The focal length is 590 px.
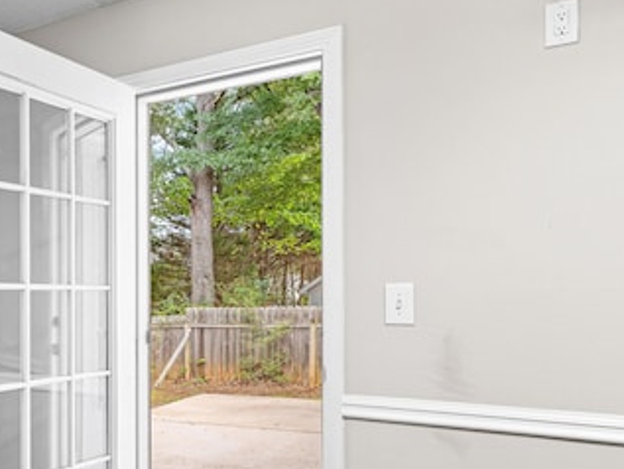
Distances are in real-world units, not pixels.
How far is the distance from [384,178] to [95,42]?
53.9 inches

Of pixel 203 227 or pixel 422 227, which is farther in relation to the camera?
pixel 203 227

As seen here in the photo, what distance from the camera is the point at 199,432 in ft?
17.1

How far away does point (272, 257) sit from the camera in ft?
25.7

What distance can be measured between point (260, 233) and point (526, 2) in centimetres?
613

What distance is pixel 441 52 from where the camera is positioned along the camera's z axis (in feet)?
6.44

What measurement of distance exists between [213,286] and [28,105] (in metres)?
5.81

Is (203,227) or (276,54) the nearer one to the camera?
(276,54)

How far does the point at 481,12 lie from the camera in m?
1.94

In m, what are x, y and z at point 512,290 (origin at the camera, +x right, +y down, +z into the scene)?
(0.56, 0.17, 1.83)

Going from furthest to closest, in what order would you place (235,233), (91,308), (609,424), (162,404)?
(235,233) → (162,404) → (91,308) → (609,424)

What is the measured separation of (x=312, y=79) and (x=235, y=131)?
1.12 meters

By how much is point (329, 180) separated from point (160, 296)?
19.9ft

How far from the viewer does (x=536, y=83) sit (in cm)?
187

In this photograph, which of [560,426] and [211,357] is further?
[211,357]

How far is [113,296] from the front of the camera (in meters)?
2.18

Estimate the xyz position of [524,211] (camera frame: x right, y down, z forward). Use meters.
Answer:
(0.59, -0.05, 1.85)

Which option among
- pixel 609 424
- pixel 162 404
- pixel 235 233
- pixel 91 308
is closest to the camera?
pixel 609 424

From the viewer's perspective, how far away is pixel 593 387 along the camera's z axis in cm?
173

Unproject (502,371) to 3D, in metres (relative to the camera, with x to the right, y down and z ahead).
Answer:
(0.54, 0.40, 1.81)

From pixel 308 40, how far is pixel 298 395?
546 cm

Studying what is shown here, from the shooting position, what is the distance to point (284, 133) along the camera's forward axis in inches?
281

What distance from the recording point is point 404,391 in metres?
1.89
